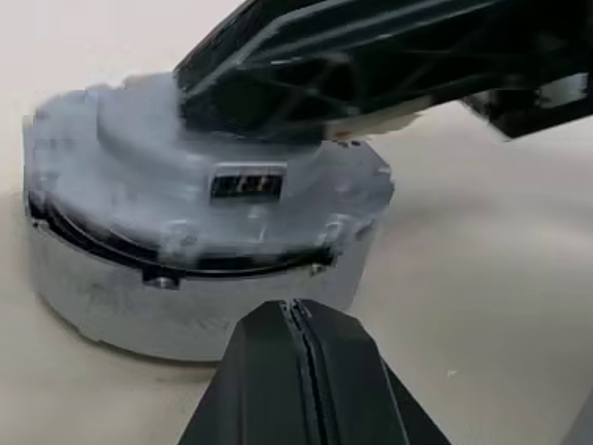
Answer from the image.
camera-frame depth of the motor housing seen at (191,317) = 5.1 inches
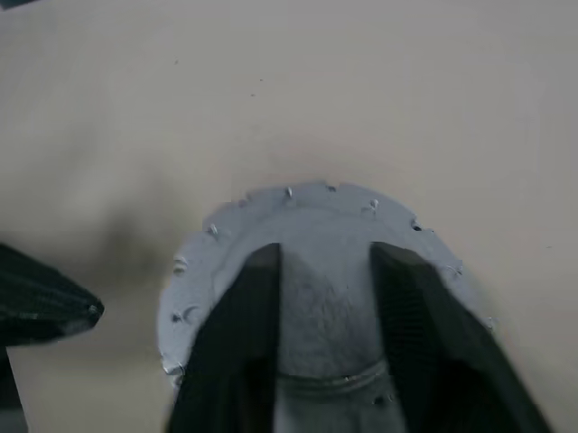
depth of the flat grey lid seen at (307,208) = 4.4 inches
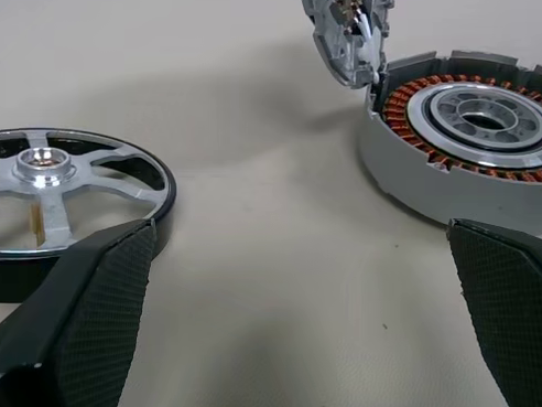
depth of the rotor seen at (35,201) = 5.3 inches
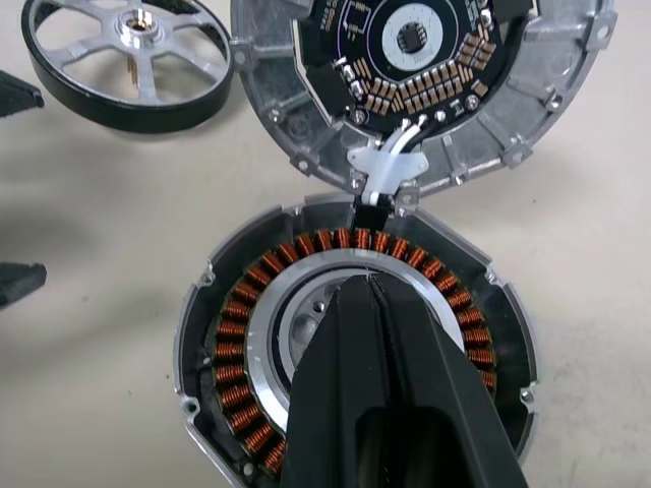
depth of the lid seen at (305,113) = 4.7 inches
